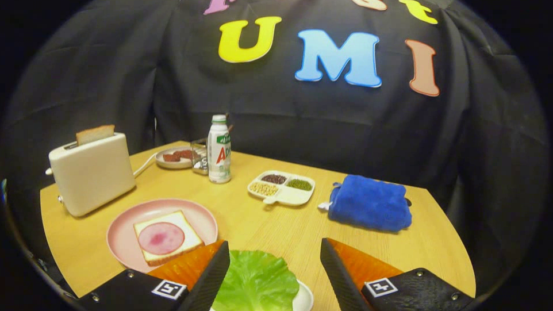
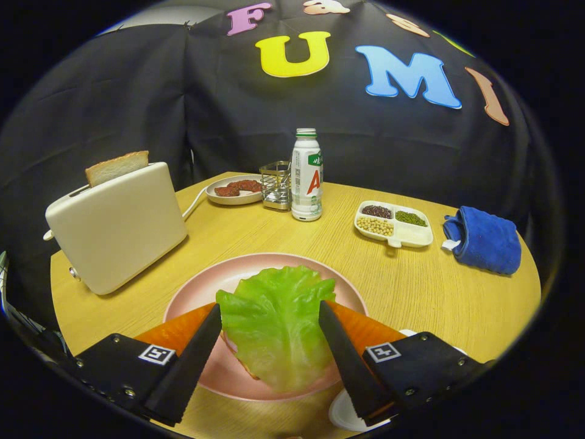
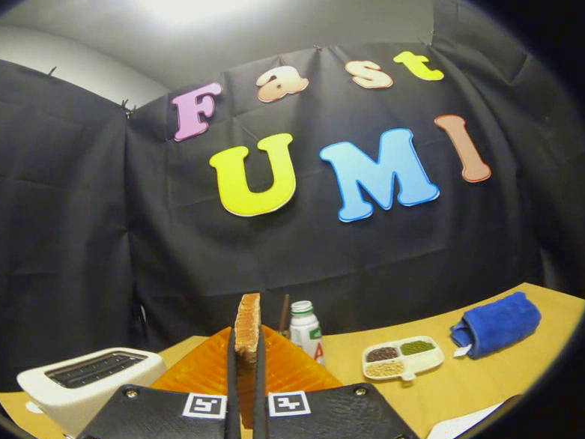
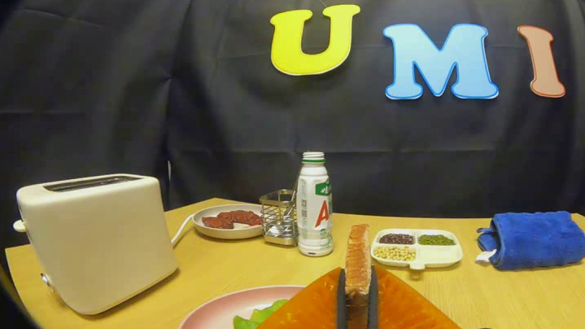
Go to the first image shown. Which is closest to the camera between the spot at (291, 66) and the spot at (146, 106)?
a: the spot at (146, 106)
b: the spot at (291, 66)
b
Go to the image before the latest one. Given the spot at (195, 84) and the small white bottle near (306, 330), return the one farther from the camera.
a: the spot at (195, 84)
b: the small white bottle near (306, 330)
a
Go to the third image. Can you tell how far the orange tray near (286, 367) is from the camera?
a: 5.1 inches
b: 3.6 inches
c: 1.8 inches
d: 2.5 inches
b
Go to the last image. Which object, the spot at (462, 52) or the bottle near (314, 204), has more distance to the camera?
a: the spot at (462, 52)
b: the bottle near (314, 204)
a
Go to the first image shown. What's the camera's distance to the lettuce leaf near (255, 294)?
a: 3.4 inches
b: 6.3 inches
b
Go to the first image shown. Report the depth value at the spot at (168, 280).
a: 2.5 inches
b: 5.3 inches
a
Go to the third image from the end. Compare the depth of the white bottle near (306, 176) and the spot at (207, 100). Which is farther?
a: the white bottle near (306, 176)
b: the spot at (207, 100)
b
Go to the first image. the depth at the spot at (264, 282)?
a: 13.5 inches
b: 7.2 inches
b
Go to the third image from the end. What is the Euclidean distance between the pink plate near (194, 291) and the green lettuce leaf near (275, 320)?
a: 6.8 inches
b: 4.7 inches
b
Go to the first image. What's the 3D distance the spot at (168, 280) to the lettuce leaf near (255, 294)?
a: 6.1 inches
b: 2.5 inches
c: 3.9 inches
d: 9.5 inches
a
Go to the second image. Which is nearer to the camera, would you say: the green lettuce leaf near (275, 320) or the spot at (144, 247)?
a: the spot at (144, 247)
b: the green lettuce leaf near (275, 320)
b
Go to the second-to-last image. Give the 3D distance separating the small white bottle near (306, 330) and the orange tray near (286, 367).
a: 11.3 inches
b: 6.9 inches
a
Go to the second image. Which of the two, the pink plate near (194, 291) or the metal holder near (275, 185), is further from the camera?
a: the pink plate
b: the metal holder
b
